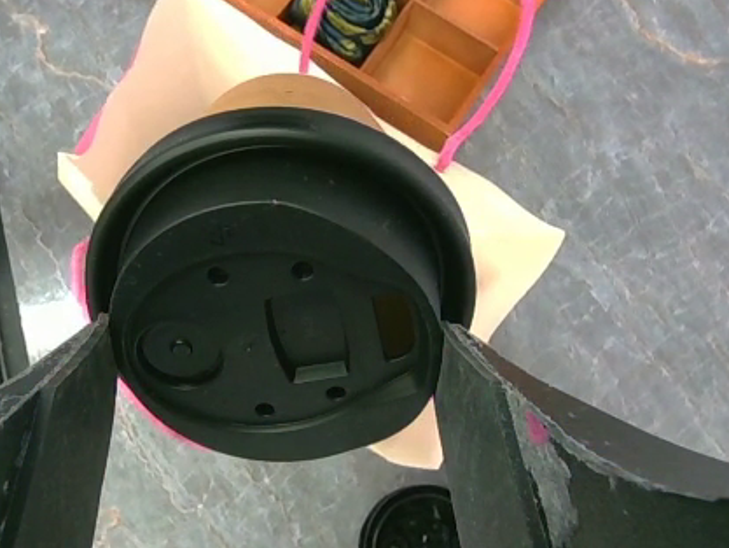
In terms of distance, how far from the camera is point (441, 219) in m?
0.141

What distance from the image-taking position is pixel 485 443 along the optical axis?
109mm

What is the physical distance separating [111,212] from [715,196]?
1.967 ft

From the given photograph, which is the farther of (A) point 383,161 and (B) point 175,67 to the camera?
(B) point 175,67

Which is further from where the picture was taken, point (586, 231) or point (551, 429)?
point (586, 231)

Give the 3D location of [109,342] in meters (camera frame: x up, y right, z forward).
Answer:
(-0.014, -0.052, 0.134)

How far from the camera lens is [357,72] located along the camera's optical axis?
1.786 feet

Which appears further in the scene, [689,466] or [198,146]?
[198,146]

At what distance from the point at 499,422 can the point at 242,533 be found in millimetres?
449

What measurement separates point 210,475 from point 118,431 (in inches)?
3.07

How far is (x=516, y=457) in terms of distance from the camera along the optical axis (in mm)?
96

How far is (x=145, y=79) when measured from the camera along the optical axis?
0.294 m

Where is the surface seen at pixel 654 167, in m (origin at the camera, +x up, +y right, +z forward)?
(0.093, 0.249, 0.618)

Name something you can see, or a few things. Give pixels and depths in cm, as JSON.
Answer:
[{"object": "black lid", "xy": [280, 305], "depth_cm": 14.1}]

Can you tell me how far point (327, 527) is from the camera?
0.514m

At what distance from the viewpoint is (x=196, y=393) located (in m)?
0.152

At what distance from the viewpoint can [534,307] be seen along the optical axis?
57.4cm

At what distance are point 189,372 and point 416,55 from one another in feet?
1.679
